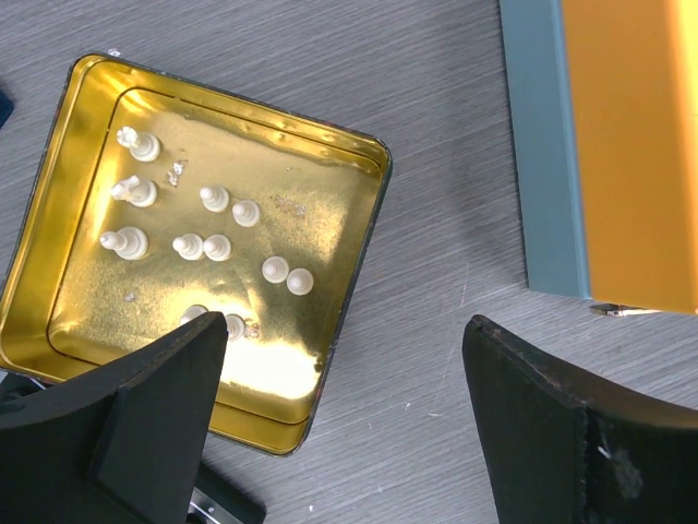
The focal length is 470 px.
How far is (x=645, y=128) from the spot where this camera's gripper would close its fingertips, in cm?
12.5

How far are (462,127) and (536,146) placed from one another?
52mm

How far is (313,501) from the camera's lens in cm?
28.7

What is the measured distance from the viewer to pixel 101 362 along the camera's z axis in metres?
0.283

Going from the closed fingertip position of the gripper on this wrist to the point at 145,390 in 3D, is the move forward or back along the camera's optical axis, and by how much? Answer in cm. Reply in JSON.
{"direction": "back", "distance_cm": 5.7}

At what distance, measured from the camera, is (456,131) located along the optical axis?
290 mm

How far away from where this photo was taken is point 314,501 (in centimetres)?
28.7

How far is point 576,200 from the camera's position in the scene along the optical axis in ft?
0.704

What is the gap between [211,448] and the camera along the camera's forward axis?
0.288 metres

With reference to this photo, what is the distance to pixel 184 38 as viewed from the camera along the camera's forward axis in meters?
0.291

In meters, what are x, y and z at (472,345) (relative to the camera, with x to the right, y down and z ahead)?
(0.036, 0.024, 0.136)

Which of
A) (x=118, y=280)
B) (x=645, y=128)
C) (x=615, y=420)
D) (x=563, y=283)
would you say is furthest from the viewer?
(x=118, y=280)

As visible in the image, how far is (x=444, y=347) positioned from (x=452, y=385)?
0.024 metres

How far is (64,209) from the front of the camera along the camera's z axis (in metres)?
0.264

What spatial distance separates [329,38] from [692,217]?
225mm

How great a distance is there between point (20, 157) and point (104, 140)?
56mm

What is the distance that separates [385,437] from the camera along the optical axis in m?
0.288

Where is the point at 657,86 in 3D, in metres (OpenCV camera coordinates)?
(0.101, -0.057, 0.154)

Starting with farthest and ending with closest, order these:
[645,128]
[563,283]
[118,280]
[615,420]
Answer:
[118,280] > [563,283] > [645,128] > [615,420]

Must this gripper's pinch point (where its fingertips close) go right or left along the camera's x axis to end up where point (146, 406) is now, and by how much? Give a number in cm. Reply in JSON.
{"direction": "left", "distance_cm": 3.7}

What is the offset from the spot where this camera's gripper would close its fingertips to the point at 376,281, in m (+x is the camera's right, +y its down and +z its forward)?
(0.020, -0.008, 0.141)

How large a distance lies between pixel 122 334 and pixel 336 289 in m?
0.133

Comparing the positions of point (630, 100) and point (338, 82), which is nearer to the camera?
point (630, 100)

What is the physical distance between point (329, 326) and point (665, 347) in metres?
0.208

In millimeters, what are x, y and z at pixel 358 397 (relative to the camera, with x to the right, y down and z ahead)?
(6, 83, 289)

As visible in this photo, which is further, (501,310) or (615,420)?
(501,310)
